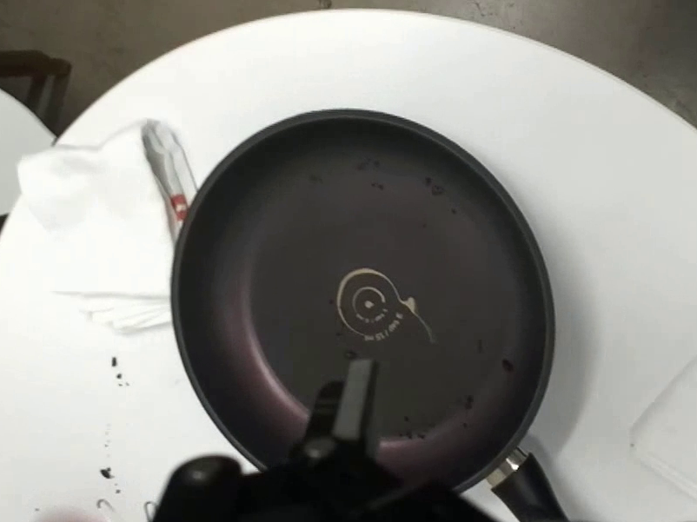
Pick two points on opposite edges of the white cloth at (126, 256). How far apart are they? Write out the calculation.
Actual span ≈ 17.1 cm
Endpoints: (96, 147), (146, 327)
Span in the image = √((146 − 96)² + (327 − 147)²) = 187 px
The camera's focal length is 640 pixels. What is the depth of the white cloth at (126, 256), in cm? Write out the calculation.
Depth = focal length × actual span / span in the image = 640 × 17.1 / 187 = 58.5 cm
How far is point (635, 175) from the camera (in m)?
0.459
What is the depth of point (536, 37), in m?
1.183
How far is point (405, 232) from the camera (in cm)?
51.9
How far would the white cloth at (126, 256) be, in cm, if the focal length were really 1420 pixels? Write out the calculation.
Depth = focal length × actual span / span in the image = 1420 × 17.1 / 187 = 129.9 cm
